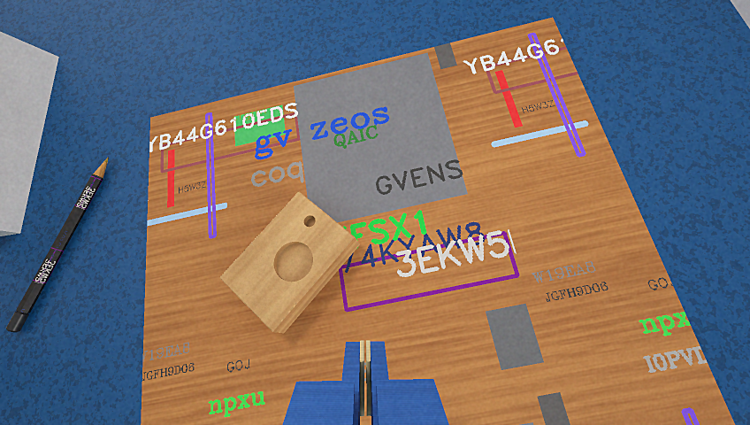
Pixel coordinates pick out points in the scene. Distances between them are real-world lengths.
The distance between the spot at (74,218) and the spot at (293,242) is 0.155m.
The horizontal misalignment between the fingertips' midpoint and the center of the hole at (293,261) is 0.069m.
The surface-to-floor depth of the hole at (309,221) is 0.005m.
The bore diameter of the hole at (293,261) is 0.022m.
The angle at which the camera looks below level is 69 degrees.
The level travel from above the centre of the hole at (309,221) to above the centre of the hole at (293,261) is 0.024m.
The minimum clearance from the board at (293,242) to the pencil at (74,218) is 0.118m.
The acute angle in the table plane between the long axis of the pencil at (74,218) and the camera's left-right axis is 73 degrees.
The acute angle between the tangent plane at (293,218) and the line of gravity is 90 degrees.
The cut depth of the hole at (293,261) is 0.004m.
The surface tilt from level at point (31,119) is 62 degrees.
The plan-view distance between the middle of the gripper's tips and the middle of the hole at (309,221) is 0.083m.
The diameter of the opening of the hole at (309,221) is 0.007m.
